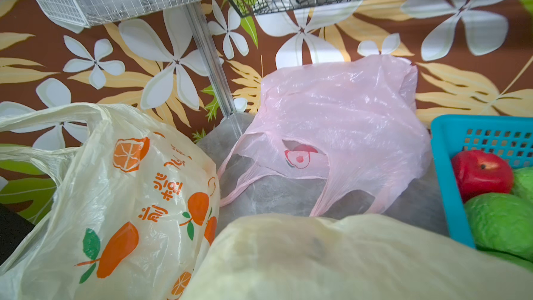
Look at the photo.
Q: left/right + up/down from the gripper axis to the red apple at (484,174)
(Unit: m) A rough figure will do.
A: 0.26 metres to the right and 0.07 metres down
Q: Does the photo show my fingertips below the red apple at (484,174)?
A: yep
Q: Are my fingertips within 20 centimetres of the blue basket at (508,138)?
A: nope
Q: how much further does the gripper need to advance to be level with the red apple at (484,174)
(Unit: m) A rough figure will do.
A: 0.16 metres
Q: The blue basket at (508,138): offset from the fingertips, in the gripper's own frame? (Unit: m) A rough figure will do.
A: 0.32 metres to the right, 0.04 metres down and 0.19 metres forward
